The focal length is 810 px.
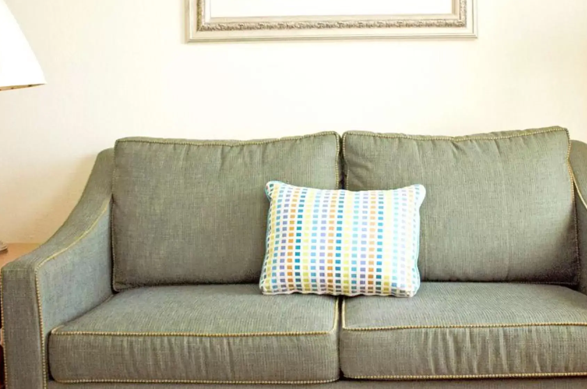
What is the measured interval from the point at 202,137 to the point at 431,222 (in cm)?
96

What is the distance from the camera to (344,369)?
2136 mm

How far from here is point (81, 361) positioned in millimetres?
2156

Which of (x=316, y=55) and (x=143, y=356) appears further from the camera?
(x=316, y=55)

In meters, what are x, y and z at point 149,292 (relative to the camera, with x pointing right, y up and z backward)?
(-0.44, -0.30, -2.53)

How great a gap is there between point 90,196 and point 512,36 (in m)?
1.63

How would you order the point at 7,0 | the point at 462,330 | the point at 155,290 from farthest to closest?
the point at 7,0
the point at 155,290
the point at 462,330

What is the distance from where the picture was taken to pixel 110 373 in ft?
7.08

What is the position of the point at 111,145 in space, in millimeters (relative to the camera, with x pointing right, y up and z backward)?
(-684, 186, -3068)

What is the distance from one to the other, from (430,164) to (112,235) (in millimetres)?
1068

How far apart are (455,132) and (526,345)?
1.12 m

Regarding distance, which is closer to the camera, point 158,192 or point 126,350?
point 126,350

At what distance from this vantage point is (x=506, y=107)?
3005 mm

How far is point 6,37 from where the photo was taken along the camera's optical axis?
2.54 meters

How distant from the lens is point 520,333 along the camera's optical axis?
2099 millimetres

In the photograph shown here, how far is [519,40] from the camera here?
2.97 m

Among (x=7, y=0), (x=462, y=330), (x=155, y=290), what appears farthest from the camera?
(x=7, y=0)

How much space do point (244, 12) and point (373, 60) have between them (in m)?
0.51

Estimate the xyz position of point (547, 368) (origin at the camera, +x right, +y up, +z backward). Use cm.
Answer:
(65, -45, -209)

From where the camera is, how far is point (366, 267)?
93.2 inches

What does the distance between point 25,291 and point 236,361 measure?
0.57 meters

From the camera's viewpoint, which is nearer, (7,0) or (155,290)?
(155,290)

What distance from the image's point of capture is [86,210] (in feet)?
8.66
